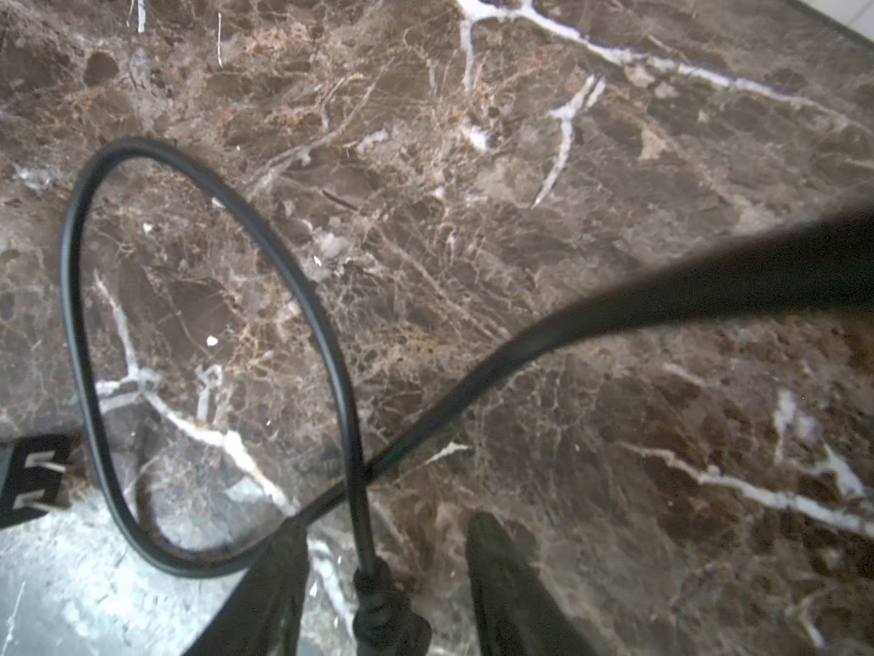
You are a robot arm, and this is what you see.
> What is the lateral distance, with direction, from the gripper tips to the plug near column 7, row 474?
Probably 12.6 centimetres to the left.
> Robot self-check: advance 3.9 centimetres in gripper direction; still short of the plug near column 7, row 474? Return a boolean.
False
